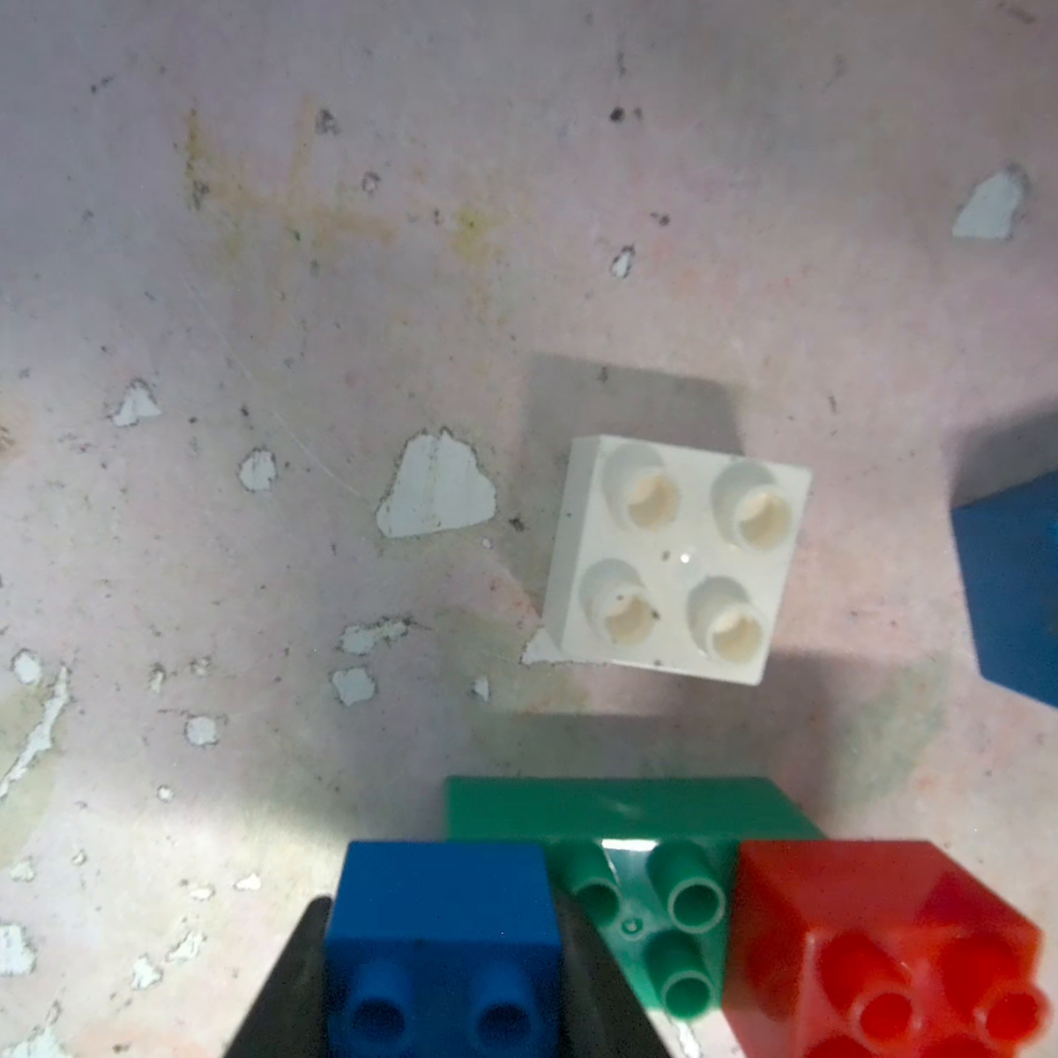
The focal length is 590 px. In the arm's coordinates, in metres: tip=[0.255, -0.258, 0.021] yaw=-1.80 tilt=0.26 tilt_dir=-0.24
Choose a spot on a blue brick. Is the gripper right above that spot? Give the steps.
Blue brick: pixel (445, 935)
Going straight down, the gripper lands at: (444, 904)
Gap right in the image ≈ 0.000 m
Gap up in the image ≈ 0.012 m, after correcting for the viewing angle (in raw pixels, the point is below the landing spot)
Image right, in the arm's axes = (cos(yaw), sin(yaw)) = (cos(-1.80), sin(-1.80)) = (-0.227, -0.974)
Image up, in the arm's axes = (-sin(yaw), cos(yaw)) = (0.974, -0.227)
Move = gap right · image right + gap up · image up = 0.000 · (-0.227, -0.974) + 0.012 · (0.974, -0.227) = (0.012, -0.003) m
New position = tip + move = (0.255, -0.258) + (0.012, -0.003) = (0.267, -0.261) m
Distance to move = √(0.012² + (-0.003)²) = 0.012 m
Lined up (within 0.02 m)? 0.012 < 0.02, so yes
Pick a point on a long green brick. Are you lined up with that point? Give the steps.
Long green brick: pixel (622, 805)
Going straight down, the gripper lands at: (444, 904)
Gap right in the image ≈ 0.030 m
Gap up in the image ≈ 0.013 m
Image right, in the arm's axes = (cos(yaw), sin(yaw)) = (cos(-1.80), sin(-1.80)) = (-0.227, -0.974)
Image up, in the arm's axes = (-sin(yaw), cos(yaw)) = (0.974, -0.227)
Move = gap right · image right + gap up · image up = 0.030 · (-0.227, -0.974) + 0.013 · (0.974, -0.227) = (0.006, -0.032) m
New position = tip + move = (0.255, -0.258) + (0.006, -0.032) = (0.261, -0.290) m
Distance to move = √(0.006² + (-0.032)²) = 0.033 m
Lined up (within 0.02 m)? 0.033 ≥ 0.02, so no
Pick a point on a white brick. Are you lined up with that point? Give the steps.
White brick: pixel (679, 559)
Going straight down, the gripper lands at: (444, 904)
Gap right in the image ≈ 0.034 m
Gap up in the image ≈ 0.053 m
Image right, in the arm's axes = (cos(yaw), sin(yaw)) = (cos(-1.80), sin(-1.80)) = (-0.227, -0.974)
Image up, in the arm's axes = (-sin(yaw), cos(yaw)) = (0.974, -0.227)
Move = gap right · image right + gap up · image up = 0.034 · (-0.227, -0.974) + 0.053 · (0.974, -0.227) = (0.044, -0.045) m
New position = tip + move = (0.255, -0.258) + (0.044, -0.045) = (0.299, -0.303) m
Distance to move = √(0.044² + (-0.045)²) = 0.063 m
Lined up (within 0.02 m)? 0.063 ≥ 0.02, so no
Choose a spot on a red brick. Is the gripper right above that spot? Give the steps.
Red brick: pixel (882, 943)
Going straight down, the gripper lands at: (444, 904)
Gap right in the image ≈ 0.056 m
Gap up in the image ≈ 0.009 m, after correcting for the viewing angle (in raw pixels, the point is below the landing spot)
Image right, in the arm's axes = (cos(yaw), sin(yaw)) = (cos(-1.80), sin(-1.80)) = (-0.227, -0.974)
Image up, in the arm's axes = (-sin(yaw), cos(yaw)) = (0.974, -0.227)
Move = gap right · image right + gap up · image up = 0.056 · (-0.227, -0.974) + 0.009 · (0.974, -0.227) = (-0.004, -0.057) m
New position = tip + move = (0.255, -0.258) + (-0.004, -0.057) = (0.251, -0.315) m
Distance to move = √((-0.004)² + (-0.057)²) = 0.057 m
Lined up (within 0.02 m)? 0.057 ≥ 0.02, so no
